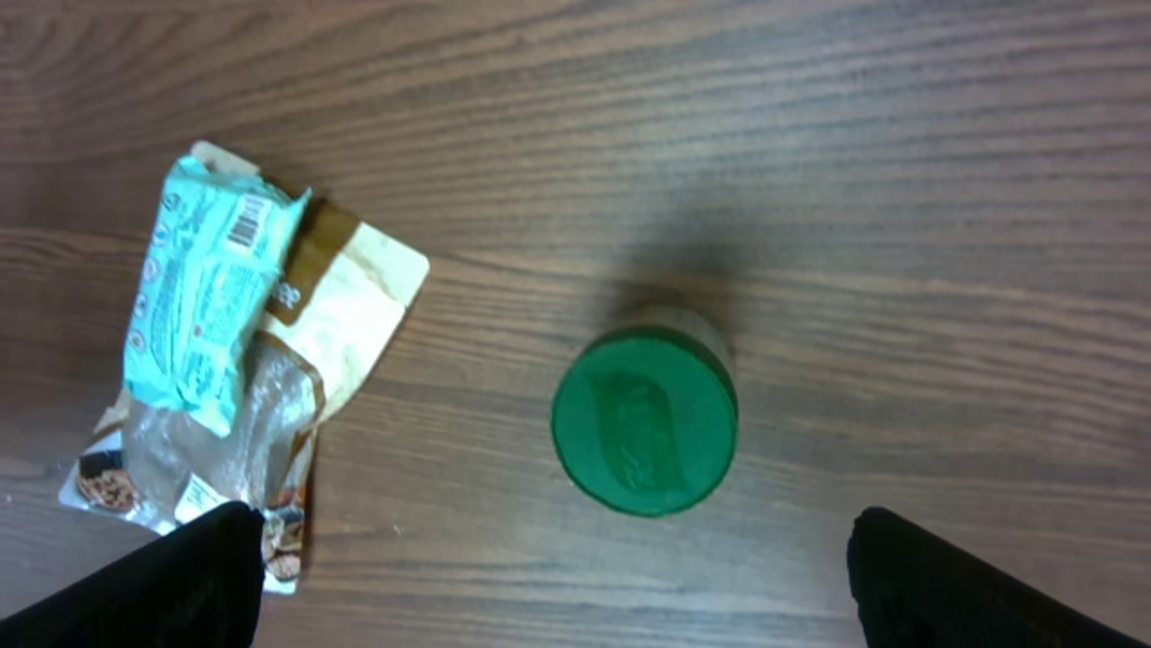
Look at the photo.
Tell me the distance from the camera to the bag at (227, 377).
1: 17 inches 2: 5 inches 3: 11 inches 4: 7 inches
3
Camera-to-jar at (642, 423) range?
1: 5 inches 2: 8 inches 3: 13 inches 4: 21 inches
2
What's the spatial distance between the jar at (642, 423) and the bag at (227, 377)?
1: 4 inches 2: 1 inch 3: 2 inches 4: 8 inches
4
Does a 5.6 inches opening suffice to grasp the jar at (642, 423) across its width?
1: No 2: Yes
2
